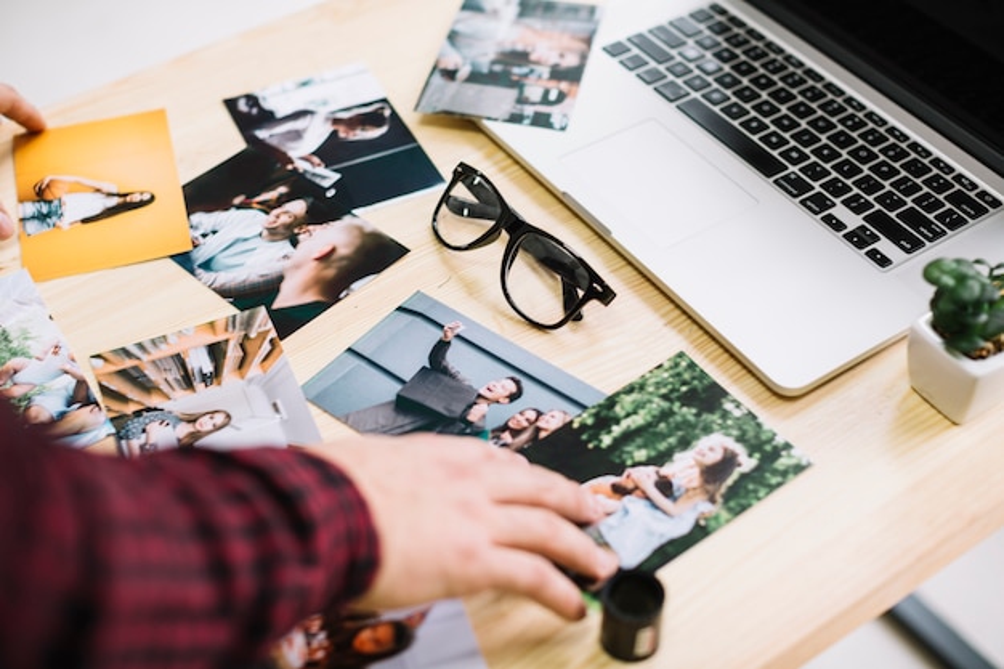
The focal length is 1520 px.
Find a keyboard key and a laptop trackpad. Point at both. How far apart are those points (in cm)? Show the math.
Keyboard key: pixel (732, 137), depth ≈ 95.1 cm
Laptop trackpad: pixel (653, 185), depth ≈ 92.7 cm
Offset across the image ≈ 6.1 cm
Depth offset = 95.1 - 92.7 = 2.4 cm
Straight-line distance = sqrt(offset across the image^2 + depth offset^2) = sqrt(6.1^2 + 2.4^2) = 6.6 cm
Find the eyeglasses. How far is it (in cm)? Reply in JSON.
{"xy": [525, 252], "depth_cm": 91.5}
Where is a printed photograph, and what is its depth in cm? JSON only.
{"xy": [445, 382], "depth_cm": 84.5}
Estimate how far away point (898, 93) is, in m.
0.958
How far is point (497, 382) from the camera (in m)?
0.844
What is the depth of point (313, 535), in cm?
67.6
